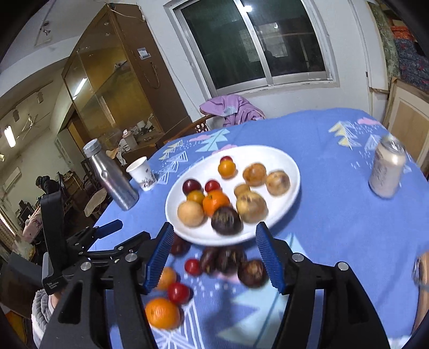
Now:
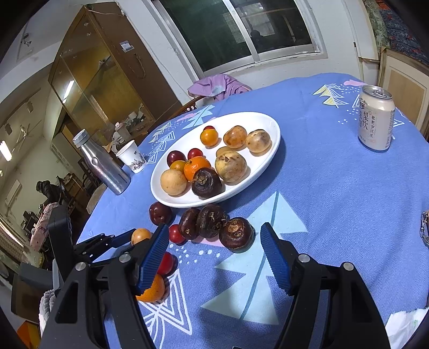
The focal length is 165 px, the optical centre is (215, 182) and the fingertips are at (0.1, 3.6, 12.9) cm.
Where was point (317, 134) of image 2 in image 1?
[331, 178]
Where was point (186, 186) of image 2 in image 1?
[203, 219]
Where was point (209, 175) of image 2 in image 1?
[230, 214]
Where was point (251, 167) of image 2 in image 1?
[269, 208]
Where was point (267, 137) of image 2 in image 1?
[287, 180]
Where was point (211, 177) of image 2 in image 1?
[232, 216]
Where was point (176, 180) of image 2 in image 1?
[194, 212]
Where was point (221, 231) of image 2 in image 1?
[240, 271]
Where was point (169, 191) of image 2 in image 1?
[186, 223]
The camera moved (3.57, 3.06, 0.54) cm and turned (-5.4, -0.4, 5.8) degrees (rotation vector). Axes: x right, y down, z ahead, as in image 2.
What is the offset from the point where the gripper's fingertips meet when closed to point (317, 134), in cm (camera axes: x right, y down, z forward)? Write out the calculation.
Same point in image 1: (331, 178)
Lens distortion: too large to triangulate
Estimated depth ≈ 24.4 cm
Right of the camera ≈ 18.0 cm
Down from the camera ≈ -8.6 cm
Offset = (right, down, depth) − fingertips = (18.0, -8.6, 24.4) − (0.1, 3.6, 12.9) = (17.9, -12.2, 11.5) cm
Between the fingers? no
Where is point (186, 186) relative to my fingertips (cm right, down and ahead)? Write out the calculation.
Same point in image 1: (203, 219)
Lens distortion: small
With the camera's turn undone = (203, 219) rotated by (5.4, 0.4, -5.8) degrees = (207, 204)
Parallax in x = 207 − 186 = 21 px
Pixels from centre = 207 − 215 = -8 px
Depth = (focal length × move right − pixels from centre × move ahead) / parallax = (165 × 3.57 − (-8) × 0.54) / 21 = (589.05 − (-4.32)) / 21 = 593.37 / 21 = 28.3 cm
Right of the camera ≈ -5.1 cm
Down from the camera ≈ 0.6 cm
Offset = (right, down, depth) − fingertips = (-5.1, 0.6, 28.3) − (0.1, 3.6, 12.9) = (-5.2, -3.0, 15.4) cm
Between the fingers? no
